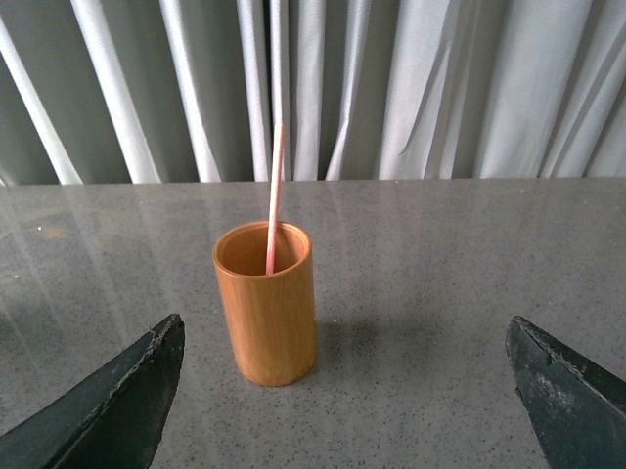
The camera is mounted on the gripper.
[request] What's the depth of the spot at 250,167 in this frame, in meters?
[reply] about 0.734 m
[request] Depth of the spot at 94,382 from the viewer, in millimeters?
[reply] about 72 mm
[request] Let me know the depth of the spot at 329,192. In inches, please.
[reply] about 26.5 in
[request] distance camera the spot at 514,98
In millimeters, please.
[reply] about 619 mm
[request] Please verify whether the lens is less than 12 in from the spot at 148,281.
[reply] no
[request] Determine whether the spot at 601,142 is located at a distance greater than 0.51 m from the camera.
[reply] yes
